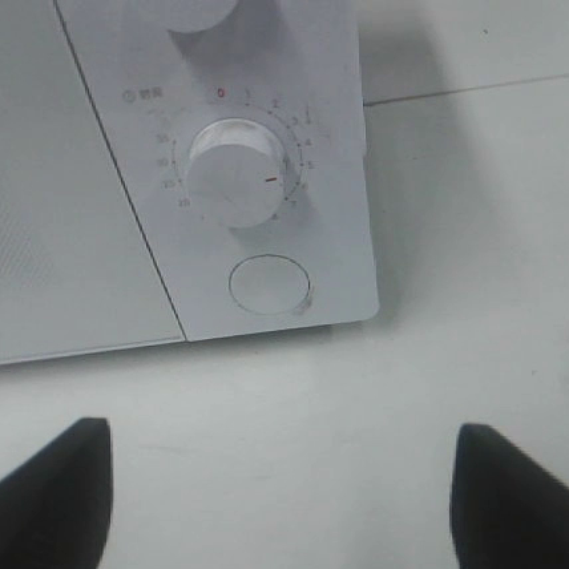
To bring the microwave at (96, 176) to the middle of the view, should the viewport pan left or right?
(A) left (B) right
A

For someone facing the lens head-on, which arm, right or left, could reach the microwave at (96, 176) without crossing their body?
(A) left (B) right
B

